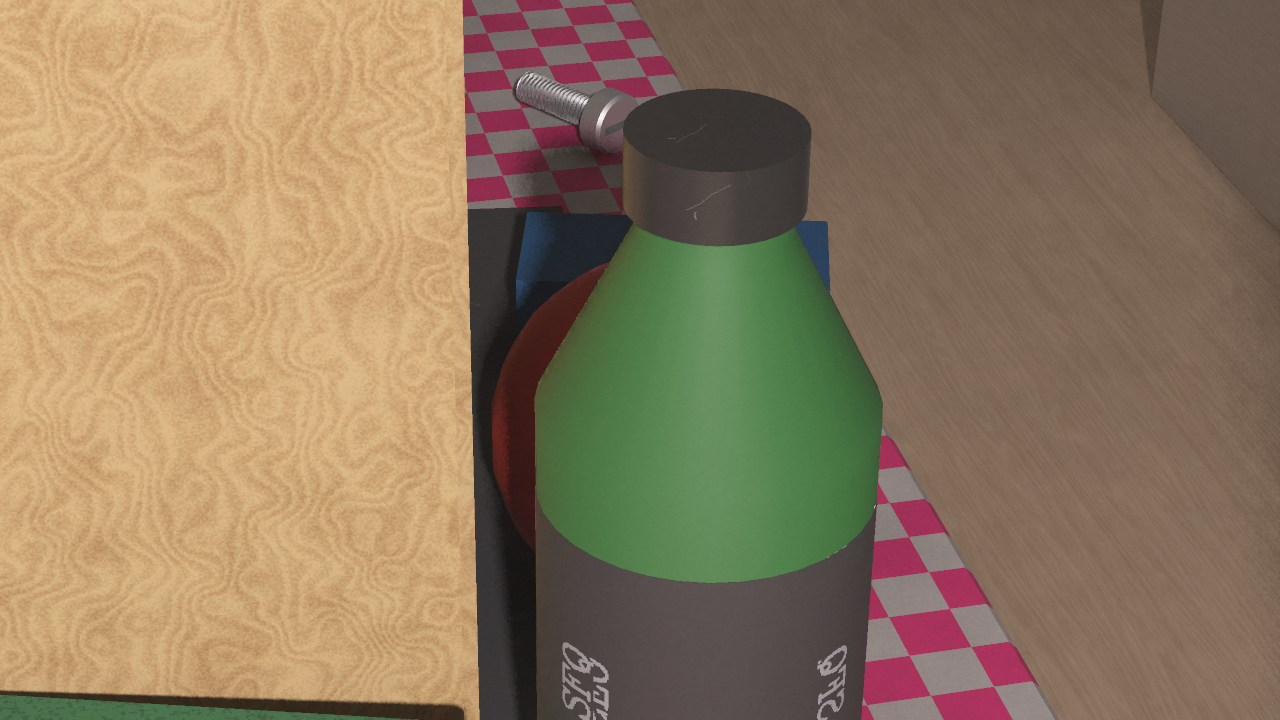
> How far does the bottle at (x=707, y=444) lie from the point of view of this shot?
Around 41.8 cm
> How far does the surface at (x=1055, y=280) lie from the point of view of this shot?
Around 198.7 cm
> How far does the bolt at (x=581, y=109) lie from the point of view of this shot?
Around 77.9 cm
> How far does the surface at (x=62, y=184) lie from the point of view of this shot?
Around 47.1 cm
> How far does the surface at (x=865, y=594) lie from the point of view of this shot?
Around 45.2 cm
